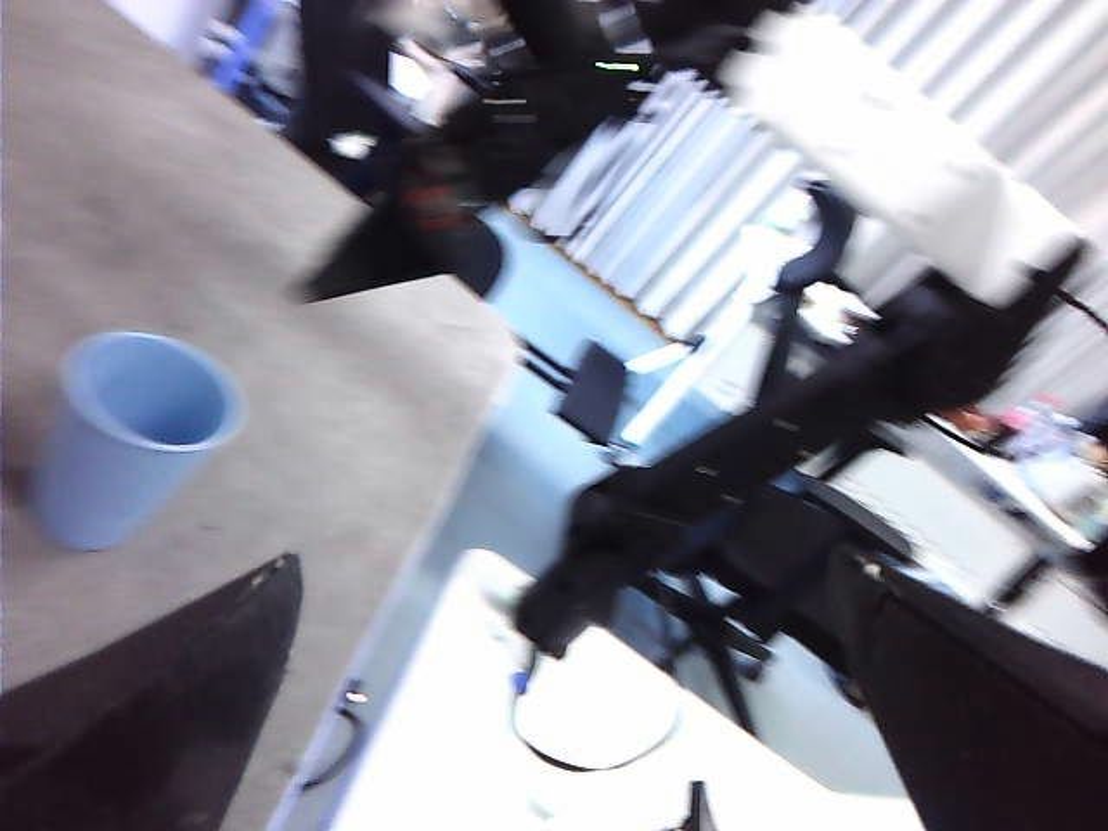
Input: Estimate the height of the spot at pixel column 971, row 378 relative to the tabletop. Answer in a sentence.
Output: Its height is 36.3 cm.
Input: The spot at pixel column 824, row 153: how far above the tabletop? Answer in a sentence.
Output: It's 40.1 cm up.
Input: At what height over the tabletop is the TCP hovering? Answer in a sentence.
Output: The drop is 34.2 cm.
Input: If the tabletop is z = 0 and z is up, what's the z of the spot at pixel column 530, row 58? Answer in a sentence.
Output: It's 34.6 cm up.
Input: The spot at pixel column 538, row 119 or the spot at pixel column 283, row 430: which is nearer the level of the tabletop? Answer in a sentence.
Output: It's the spot at pixel column 283, row 430.
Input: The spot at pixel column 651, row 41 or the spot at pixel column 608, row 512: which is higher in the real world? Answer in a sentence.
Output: The spot at pixel column 651, row 41 is higher.
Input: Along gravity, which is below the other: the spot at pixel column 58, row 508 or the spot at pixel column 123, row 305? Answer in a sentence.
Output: It's the spot at pixel column 123, row 305.
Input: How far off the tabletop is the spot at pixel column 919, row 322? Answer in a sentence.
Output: Its height is 36.7 cm.
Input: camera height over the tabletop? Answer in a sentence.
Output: It's 42.1 cm up.
